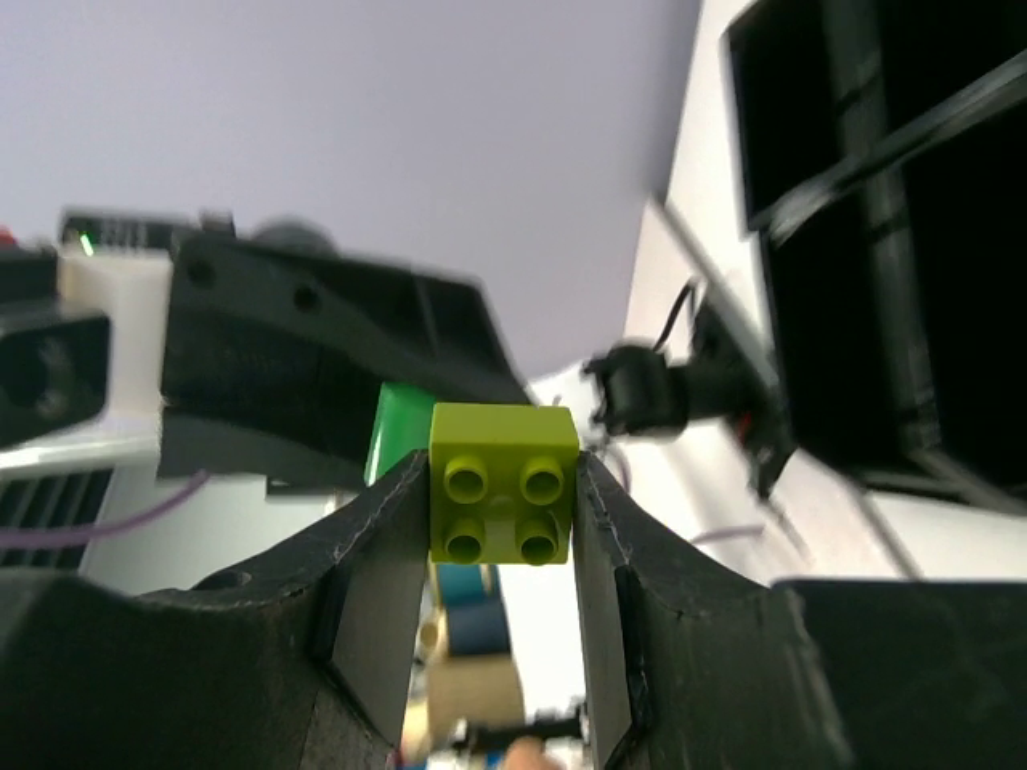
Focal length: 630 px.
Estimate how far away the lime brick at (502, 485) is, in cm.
14.7
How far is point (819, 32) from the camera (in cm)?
41.4
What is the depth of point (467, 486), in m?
0.138
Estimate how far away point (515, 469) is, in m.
0.138
